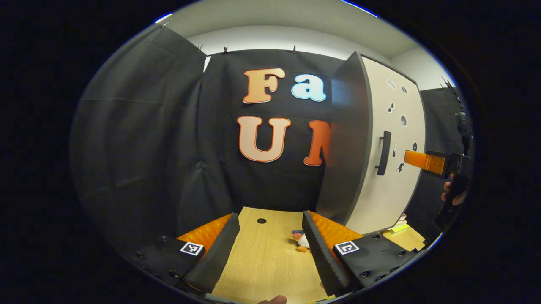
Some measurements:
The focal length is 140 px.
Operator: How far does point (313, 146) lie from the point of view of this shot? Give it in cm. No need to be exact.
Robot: 80cm
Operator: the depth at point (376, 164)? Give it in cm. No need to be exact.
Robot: 33cm
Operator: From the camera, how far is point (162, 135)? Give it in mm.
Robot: 541mm
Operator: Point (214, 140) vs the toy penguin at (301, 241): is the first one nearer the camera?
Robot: No
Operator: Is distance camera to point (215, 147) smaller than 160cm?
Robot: Yes
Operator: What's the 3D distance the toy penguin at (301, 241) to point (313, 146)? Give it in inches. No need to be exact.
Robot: 24in
